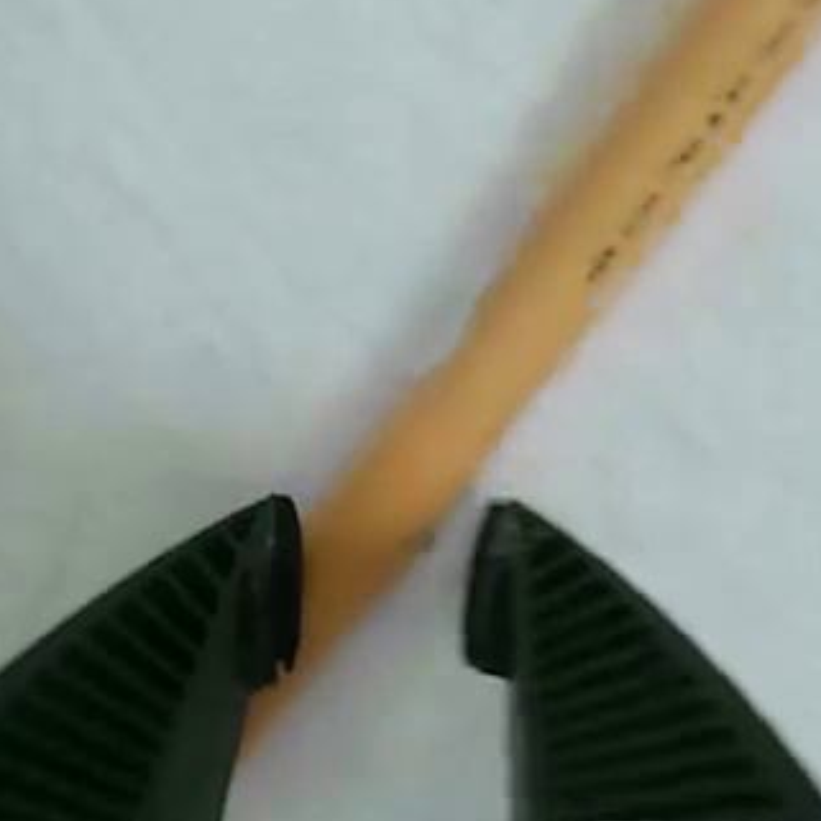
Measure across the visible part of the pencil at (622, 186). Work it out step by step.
Real span ≈ 1.3 cm
Edges: (578, 153), (672, 224)
Span in pixels = √((672 − 578)² + (224 − 153)²) = 118 px
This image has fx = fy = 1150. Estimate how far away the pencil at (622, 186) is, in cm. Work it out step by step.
Distance = focal length × real span / span in pixels = 1150 × 1.3 / 118 = 12.7 cm
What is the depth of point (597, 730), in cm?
9.3
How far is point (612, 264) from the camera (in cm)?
13.3
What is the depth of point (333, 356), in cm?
14.5
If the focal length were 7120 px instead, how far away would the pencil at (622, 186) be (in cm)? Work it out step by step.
Distance = focal length × real span / span in pixels = 7120 × 1.3 / 118 = 78.4 cm
